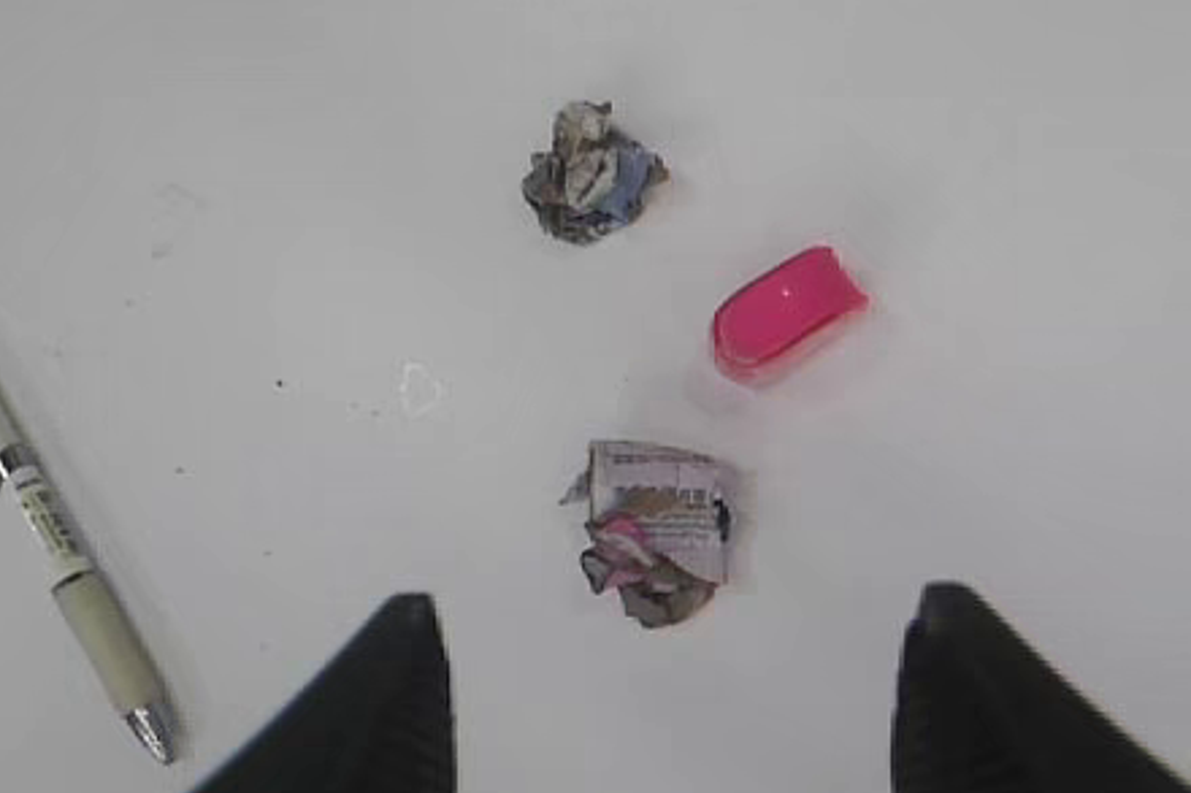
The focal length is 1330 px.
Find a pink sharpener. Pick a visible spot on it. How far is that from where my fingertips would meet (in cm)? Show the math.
Where the fingertips would meet: pixel (663, 630), depth ≈ 12.1 cm
Pink sharpener: pixel (786, 309), depth ≈ 31.2 cm
Ahead = object depth − fingertip depth = 31.2 − 12.1 = 19.1 cm
Right of the fingertips ≈ 2.7 cm
Down from the fingertips ≈ -3.5 cm
Total distance = √(ahead² + right² + down²) = √(19.1² + 2.7² + (-3.5)²) = 19.6 cm
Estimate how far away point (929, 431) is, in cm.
33.8
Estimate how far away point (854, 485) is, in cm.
33.9
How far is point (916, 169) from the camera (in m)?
0.35
